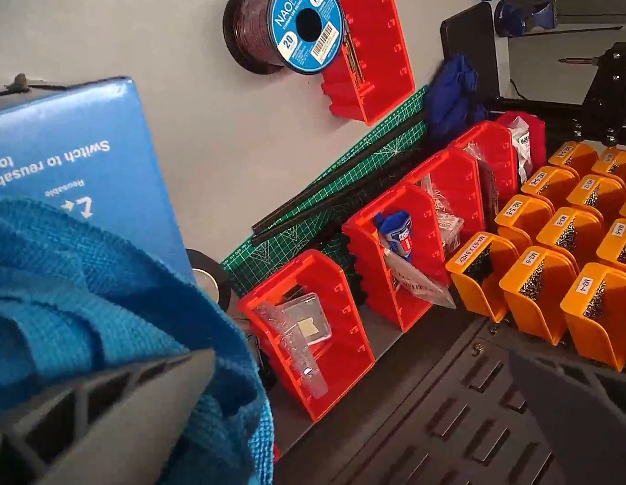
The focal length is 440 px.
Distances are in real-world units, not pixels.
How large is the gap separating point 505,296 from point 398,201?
0.174 metres

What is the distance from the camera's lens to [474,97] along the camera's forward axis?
2.338 feet

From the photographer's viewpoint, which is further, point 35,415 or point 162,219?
point 162,219

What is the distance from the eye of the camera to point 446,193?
59.8 centimetres

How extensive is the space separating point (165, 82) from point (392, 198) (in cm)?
28.0

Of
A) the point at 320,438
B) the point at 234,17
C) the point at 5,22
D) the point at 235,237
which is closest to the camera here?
the point at 5,22

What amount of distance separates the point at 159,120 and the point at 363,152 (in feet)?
0.981

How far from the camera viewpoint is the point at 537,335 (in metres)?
0.507

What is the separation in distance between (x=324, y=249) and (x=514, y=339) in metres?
0.285

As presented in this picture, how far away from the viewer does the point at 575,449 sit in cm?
7.6

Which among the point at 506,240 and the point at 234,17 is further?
the point at 506,240

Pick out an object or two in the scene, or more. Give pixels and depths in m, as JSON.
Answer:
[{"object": "small orange plastic bins", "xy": [601, 272], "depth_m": 0.460}]

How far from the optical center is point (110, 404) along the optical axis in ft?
0.272

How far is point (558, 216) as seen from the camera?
560 millimetres

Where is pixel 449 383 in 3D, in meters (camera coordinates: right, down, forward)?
(0.158, 0.168, 0.501)

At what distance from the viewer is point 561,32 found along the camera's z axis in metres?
2.023

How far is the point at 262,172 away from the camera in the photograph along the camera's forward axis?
542 mm

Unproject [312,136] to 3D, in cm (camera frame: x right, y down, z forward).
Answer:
(-0.3, -13.9, 57.6)
